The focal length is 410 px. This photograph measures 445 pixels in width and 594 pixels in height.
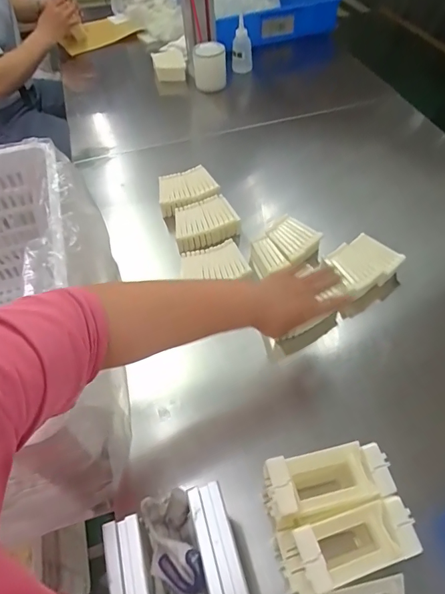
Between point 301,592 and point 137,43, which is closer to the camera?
point 301,592

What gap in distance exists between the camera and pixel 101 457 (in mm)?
506

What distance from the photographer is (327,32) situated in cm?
134.1

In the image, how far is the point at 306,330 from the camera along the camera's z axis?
0.61 m

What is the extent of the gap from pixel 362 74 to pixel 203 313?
179.4 cm

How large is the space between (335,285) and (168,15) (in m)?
1.25

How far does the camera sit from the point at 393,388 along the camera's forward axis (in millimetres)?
2251

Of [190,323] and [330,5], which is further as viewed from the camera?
[330,5]

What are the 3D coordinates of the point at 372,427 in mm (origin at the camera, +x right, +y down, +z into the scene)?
(797, 691, 2212)

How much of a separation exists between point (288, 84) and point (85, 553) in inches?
60.64

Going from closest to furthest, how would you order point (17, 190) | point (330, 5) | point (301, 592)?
point (301, 592) < point (17, 190) < point (330, 5)

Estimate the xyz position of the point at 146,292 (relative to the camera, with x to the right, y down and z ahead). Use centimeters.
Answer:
(-6.9, -0.4, 37.5)

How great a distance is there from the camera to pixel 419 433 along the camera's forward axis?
214.2 cm

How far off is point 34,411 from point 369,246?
551 mm

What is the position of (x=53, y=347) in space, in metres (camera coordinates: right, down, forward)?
(-0.114, 0.034, 0.279)

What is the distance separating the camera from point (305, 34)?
1.29 metres

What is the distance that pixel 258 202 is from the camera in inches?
110.96

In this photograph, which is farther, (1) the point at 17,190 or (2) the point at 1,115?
(2) the point at 1,115

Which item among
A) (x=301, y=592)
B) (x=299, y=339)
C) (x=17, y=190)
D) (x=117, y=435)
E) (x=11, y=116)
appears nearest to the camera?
(x=301, y=592)

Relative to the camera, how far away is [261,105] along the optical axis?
133.4 centimetres

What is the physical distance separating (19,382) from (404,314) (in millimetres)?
2498

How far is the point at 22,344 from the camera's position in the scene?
0.25m

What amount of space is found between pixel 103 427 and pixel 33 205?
1.661 ft
